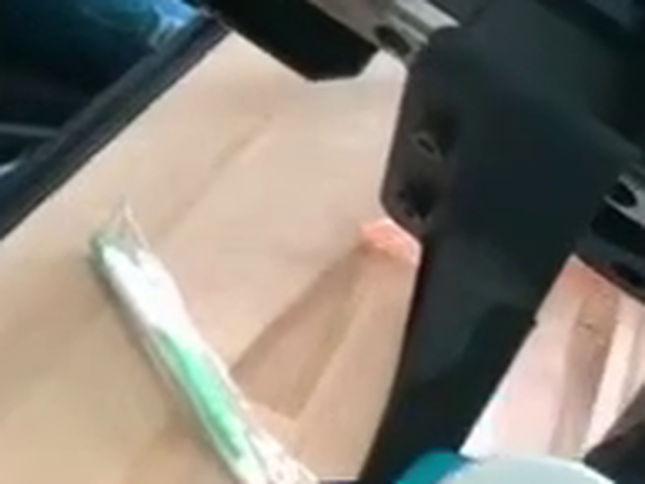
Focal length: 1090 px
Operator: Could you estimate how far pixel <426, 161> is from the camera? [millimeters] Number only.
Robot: 165
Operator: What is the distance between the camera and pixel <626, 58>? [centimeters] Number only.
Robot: 14.8
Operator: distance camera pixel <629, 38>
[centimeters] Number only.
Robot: 14.8
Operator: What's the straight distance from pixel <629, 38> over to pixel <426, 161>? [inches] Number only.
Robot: 1.4
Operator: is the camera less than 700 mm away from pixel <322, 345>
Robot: yes
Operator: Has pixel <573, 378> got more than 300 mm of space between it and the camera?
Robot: yes
